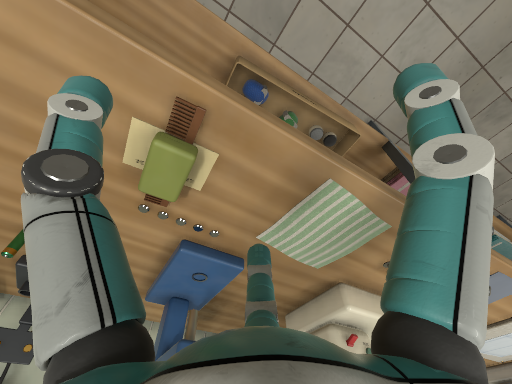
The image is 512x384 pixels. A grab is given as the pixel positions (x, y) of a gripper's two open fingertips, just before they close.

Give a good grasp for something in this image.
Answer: [[144, 136], [204, 162]]

